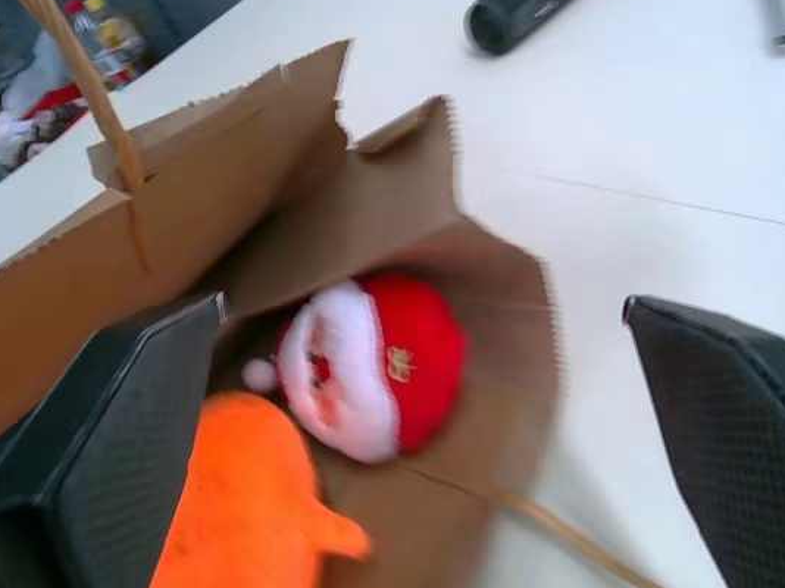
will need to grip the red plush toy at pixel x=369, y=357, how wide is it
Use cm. 6.1 cm
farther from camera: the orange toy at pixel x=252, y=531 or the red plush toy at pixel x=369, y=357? the red plush toy
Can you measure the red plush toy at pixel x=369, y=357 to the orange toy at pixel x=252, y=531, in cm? 6.0 cm
